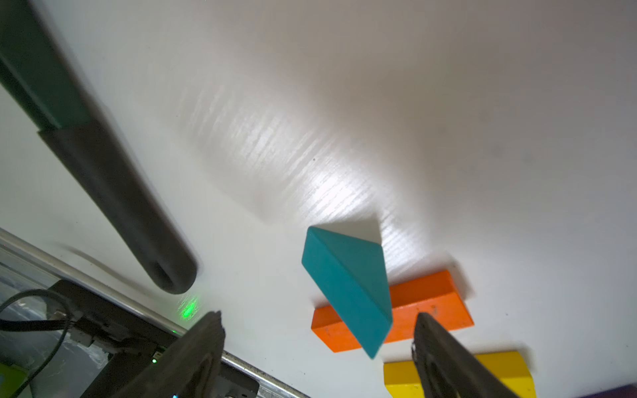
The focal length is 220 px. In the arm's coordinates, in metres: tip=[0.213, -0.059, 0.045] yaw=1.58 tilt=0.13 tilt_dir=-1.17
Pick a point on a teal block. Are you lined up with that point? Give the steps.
Teal block: pixel (343, 261)
Where the gripper would land: (322, 283)
Error right in the image ≈ 0.010 m
Error up in the image ≈ 0.015 m
Image right, in the arm's axes = (cos(yaw), sin(yaw)) = (cos(1.58), sin(1.58)) = (-0.009, 1.000)
Image up, in the arm's axes = (-sin(yaw), cos(yaw)) = (-1.000, -0.009)
Move = error right * image right + error up * image up = 0.010 * (-0.009, 1.000) + 0.015 * (-1.000, -0.009) = (-0.015, 0.010) m
Target = tip + move = (0.213, -0.059) + (-0.015, 0.010) = (0.198, -0.049) m
Distance to move = sqrt((-0.015)^2 + 0.010^2) = 0.018 m
Lined up (within 0.02 m)? 0.018 < 0.02, so yes
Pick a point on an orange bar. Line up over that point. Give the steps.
Orange bar: pixel (430, 295)
Where the gripper would land: (322, 283)
Error right in the image ≈ 0.055 m
Error up in the image ≈ -0.006 m
Image right, in the arm's axes = (cos(yaw), sin(yaw)) = (cos(1.58), sin(1.58)) = (-0.009, 1.000)
Image up, in the arm's axes = (-sin(yaw), cos(yaw)) = (-1.000, -0.009)
Move = error right * image right + error up * image up = 0.055 * (-0.009, 1.000) + (-0.006) * (-1.000, -0.009) = (0.006, 0.055) m
Target = tip + move = (0.213, -0.059) + (0.006, 0.055) = (0.219, -0.004) m
Distance to move = sqrt(0.006^2 + 0.055^2) = 0.055 m
Lined up before the move (within 0.02 m)? 0.055 >= 0.02, so no
